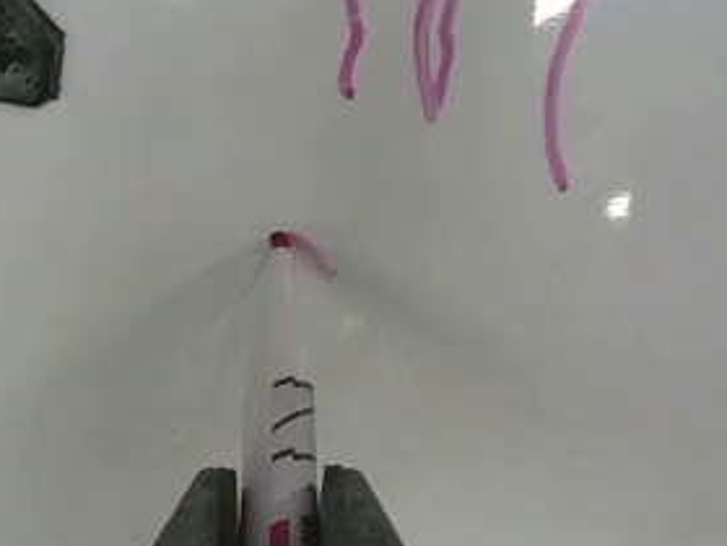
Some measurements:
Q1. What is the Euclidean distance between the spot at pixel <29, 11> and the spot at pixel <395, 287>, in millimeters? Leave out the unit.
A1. 76

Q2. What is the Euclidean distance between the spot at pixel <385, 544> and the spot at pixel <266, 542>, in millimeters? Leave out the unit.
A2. 12

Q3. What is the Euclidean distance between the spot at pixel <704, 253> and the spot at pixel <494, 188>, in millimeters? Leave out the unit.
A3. 37

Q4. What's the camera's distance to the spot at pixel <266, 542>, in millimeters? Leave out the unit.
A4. 113

